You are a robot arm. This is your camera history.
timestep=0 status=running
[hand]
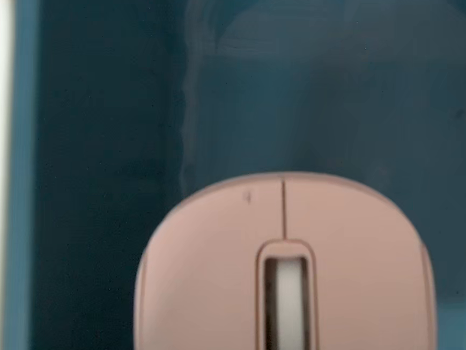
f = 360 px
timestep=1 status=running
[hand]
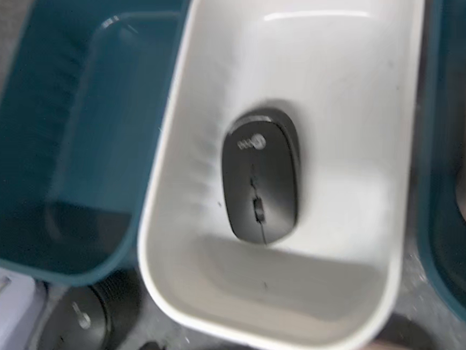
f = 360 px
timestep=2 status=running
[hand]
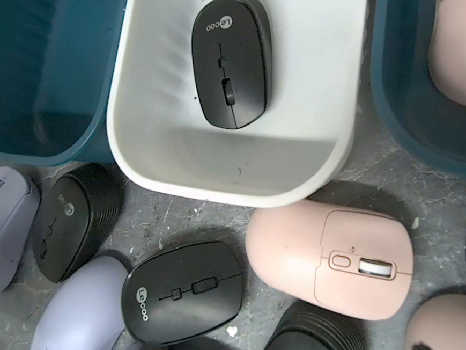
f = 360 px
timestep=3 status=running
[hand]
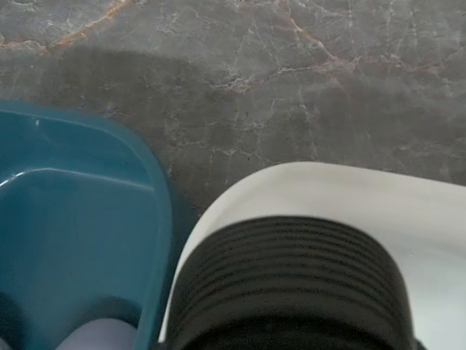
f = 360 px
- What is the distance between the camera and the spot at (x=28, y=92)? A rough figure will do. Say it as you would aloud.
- two hundred sixty-seven millimetres
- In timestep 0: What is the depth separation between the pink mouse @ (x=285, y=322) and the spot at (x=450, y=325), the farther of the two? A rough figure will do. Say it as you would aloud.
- fifty-three millimetres
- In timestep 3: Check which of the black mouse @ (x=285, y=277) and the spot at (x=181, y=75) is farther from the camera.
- the spot at (x=181, y=75)
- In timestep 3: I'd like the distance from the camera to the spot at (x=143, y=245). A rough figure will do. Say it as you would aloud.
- two hundred fifteen millimetres
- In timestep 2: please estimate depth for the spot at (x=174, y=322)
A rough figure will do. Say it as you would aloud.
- two hundred fifty-seven millimetres
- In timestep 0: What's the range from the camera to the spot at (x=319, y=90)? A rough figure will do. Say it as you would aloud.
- one hundred twenty-six millimetres
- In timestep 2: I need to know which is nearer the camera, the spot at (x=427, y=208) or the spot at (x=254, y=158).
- the spot at (x=427, y=208)
